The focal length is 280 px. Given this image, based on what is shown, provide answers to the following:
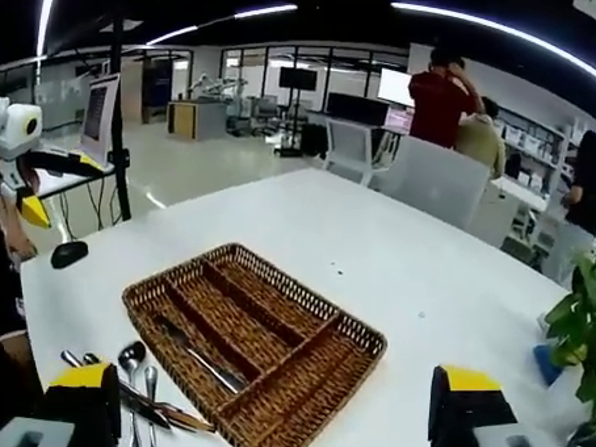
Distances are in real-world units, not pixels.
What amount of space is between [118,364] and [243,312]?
8.82 inches

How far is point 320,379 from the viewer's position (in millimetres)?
348

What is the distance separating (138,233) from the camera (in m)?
0.609

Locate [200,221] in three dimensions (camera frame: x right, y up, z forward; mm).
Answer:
(-257, 8, 700)

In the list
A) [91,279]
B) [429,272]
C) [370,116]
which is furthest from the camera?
[370,116]

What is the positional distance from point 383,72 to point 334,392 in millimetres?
3071

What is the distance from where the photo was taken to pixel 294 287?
0.472m

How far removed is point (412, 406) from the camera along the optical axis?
12.65 inches

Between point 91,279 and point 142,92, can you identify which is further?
point 142,92

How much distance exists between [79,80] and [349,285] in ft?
23.736

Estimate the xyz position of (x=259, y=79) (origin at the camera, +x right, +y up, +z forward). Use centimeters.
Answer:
(-85.5, 350.6, 603.9)

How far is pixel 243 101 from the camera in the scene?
567.1 centimetres

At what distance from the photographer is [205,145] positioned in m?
4.768

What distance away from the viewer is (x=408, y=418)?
11.95 inches

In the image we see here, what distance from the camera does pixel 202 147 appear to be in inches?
179.54

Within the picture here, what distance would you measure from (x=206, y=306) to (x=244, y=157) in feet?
13.297

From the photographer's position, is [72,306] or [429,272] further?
[429,272]

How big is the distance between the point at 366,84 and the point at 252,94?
278.0 cm

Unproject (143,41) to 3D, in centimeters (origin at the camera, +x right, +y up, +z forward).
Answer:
(-353.1, 453.5, 486.0)

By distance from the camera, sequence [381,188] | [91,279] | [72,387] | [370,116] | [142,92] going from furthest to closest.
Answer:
1. [142,92]
2. [370,116]
3. [381,188]
4. [91,279]
5. [72,387]

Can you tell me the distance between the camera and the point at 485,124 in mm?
1668

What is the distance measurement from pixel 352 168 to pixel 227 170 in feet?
6.521

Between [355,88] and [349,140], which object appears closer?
[349,140]
